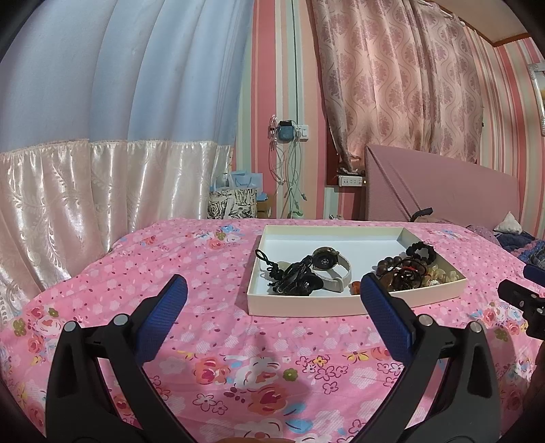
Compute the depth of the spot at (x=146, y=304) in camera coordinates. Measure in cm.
about 7.0 cm
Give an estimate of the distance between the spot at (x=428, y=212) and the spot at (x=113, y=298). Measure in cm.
about 144.6 cm
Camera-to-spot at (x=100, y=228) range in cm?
about 35.2 cm
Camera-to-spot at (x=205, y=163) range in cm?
about 68.1 cm
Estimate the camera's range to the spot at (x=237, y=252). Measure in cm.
about 39.0 cm
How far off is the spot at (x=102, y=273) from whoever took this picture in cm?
about 26.1 cm
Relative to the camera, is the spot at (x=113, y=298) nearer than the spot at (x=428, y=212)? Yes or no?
yes
